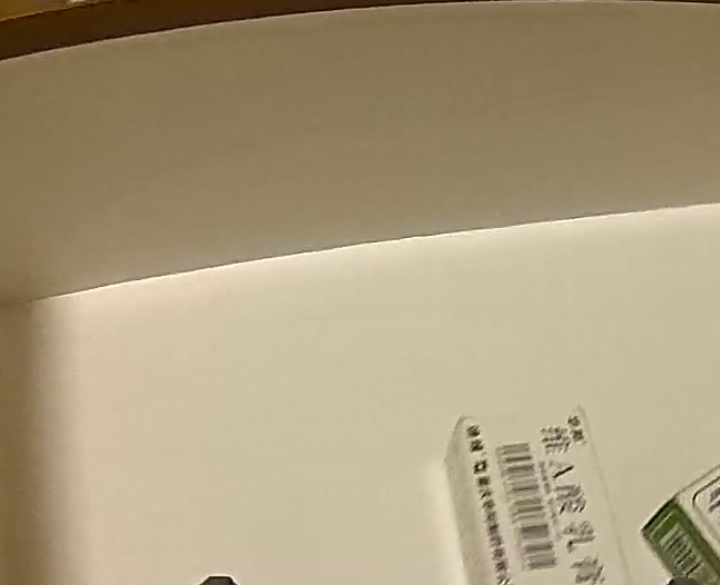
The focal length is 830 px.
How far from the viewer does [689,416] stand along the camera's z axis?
0.25 m

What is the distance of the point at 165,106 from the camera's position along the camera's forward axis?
0.22 meters

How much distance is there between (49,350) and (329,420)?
9.4 centimetres

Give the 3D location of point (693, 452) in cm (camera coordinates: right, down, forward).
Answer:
(10.1, 4.7, 23.8)

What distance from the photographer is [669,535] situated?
0.671ft

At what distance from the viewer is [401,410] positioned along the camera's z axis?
0.809 ft

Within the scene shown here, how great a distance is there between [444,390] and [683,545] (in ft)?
0.28

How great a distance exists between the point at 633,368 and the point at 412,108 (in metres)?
0.11

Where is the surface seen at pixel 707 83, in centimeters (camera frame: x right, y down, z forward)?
(10.9, -7.0, 24.9)

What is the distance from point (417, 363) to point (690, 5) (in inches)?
5.38

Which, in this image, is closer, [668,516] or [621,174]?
[668,516]

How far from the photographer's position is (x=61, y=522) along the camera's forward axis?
0.727 feet

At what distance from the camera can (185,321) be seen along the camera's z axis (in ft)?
0.87

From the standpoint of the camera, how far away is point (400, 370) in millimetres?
255

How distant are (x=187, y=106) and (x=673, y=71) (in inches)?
5.71

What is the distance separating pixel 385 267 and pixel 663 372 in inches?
3.82

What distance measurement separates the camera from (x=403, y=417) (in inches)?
9.65

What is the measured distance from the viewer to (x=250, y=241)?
0.27 metres

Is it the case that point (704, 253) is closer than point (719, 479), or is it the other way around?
point (719, 479)

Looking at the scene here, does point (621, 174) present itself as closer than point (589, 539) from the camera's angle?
No

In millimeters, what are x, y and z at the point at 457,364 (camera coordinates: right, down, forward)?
(30, 22, 257)
